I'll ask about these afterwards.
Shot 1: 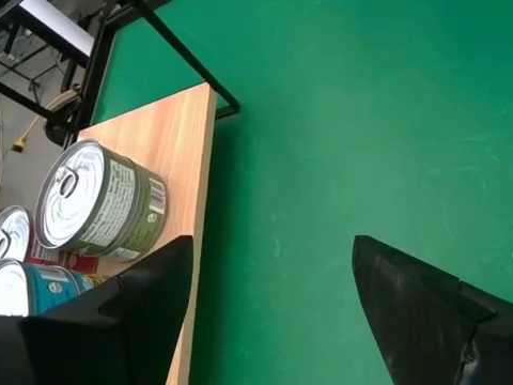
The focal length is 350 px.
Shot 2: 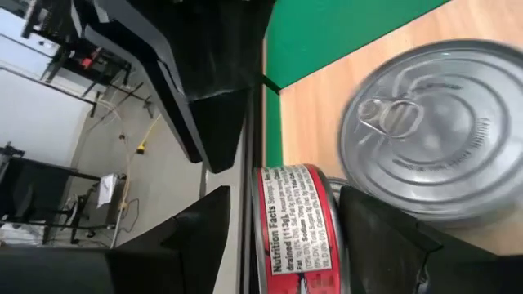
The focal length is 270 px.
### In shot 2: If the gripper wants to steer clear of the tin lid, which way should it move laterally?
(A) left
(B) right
(A)

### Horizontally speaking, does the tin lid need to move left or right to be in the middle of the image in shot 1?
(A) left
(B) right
(B)

